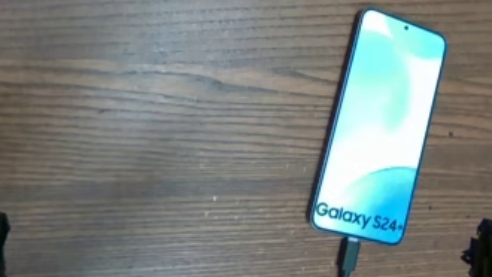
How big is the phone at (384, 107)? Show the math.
Real span ≈ 15.6 cm
Opposite edges: (353, 236), (406, 20)
Span in the image = sqrt((406 - 353)^2 + (236 - 20)^2) = 222 px
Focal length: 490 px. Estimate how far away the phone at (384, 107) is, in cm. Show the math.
Depth = focal length * real span / span in the image = 490 * 15.6 / 222 = 34.4 cm
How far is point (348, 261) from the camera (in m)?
0.333
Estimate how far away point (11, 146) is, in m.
0.274
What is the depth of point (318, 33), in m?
0.337
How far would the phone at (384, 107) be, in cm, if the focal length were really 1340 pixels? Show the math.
Depth = focal length * real span / span in the image = 1340 * 15.6 / 222 = 94.2 cm
